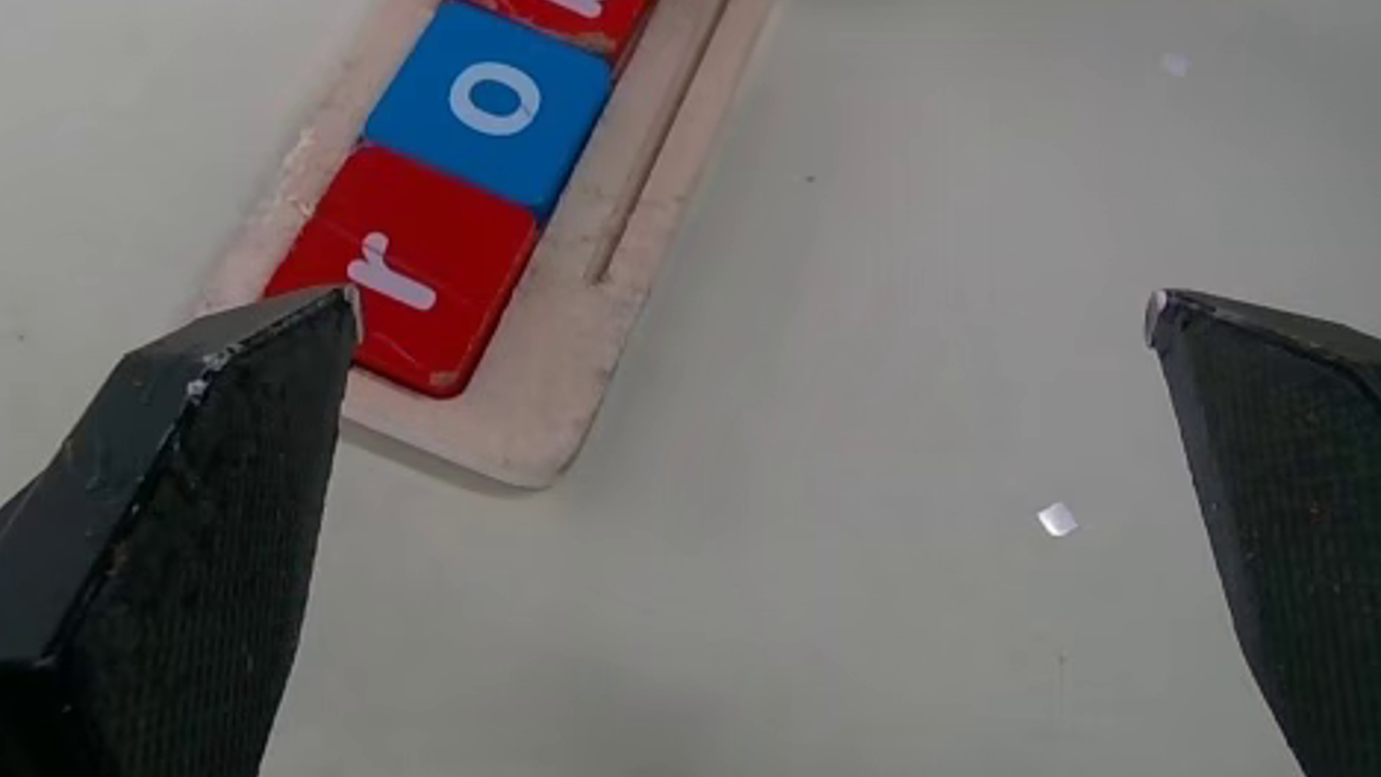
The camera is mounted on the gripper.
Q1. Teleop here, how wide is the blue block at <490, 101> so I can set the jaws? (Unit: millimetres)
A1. It measures about 32 millimetres.

